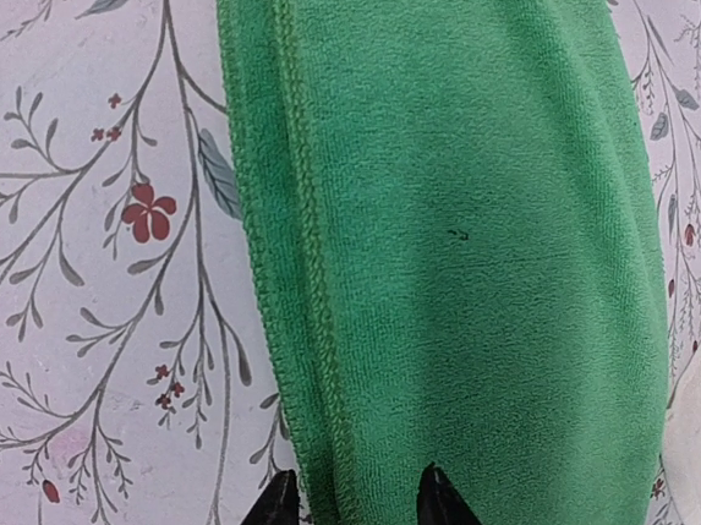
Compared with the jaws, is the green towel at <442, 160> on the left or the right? Right.
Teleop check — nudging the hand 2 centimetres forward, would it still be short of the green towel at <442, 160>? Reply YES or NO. YES.
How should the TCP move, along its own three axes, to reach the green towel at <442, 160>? 2.4 centimetres to the right / 6.8 centimetres up / 5.4 centimetres forward.
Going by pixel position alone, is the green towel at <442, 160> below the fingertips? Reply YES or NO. NO.
